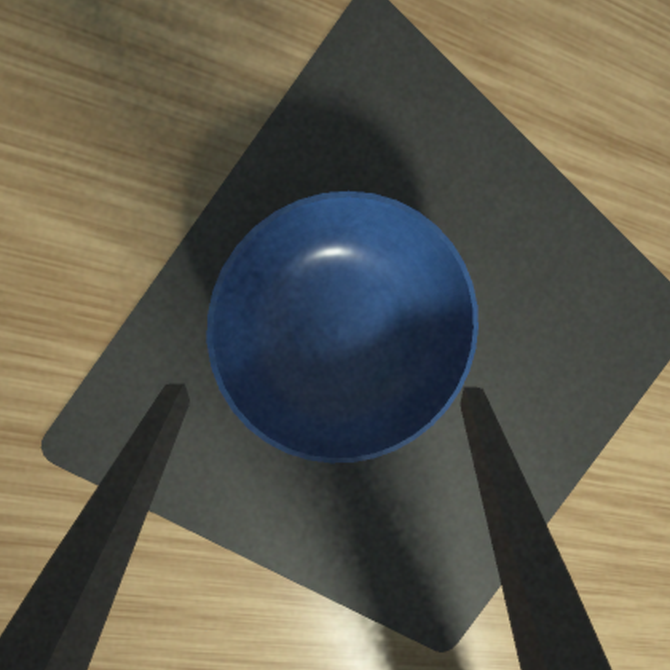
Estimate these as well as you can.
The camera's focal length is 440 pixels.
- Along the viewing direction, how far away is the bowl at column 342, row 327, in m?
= 0.279
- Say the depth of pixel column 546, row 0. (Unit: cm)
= 26.4
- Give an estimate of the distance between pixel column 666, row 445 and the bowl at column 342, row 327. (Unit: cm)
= 28.9
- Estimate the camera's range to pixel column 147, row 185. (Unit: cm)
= 25.0
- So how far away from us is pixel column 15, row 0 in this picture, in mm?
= 224
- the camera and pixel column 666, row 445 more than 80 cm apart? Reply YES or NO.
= NO.
